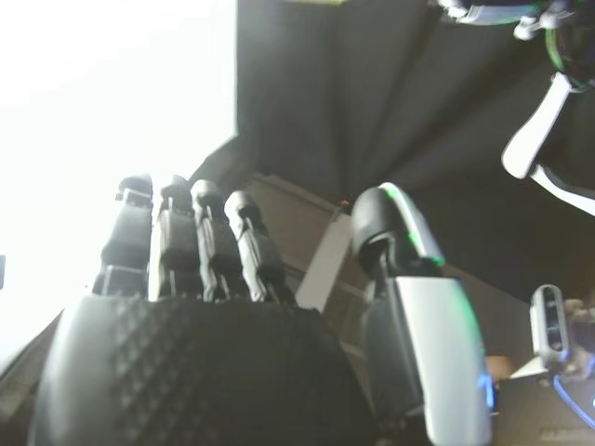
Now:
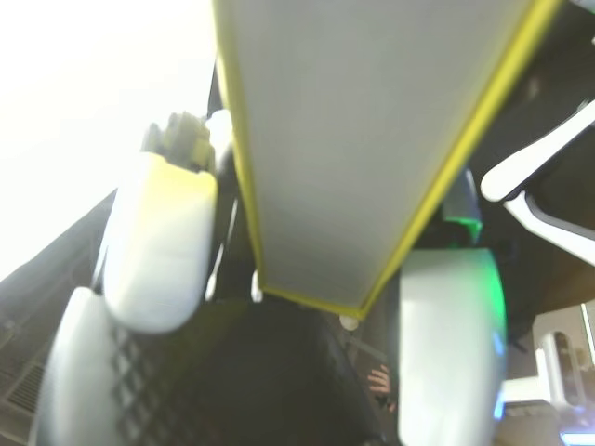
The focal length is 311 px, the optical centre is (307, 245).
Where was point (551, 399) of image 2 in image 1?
[539, 348]
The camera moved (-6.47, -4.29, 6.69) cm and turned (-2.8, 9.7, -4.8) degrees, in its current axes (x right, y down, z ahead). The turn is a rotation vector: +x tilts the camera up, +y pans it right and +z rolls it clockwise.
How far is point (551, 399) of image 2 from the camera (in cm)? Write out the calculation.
In image 1: (539, 348)
Lens distortion: too large to triangulate
Depth ≈ 30.4 cm
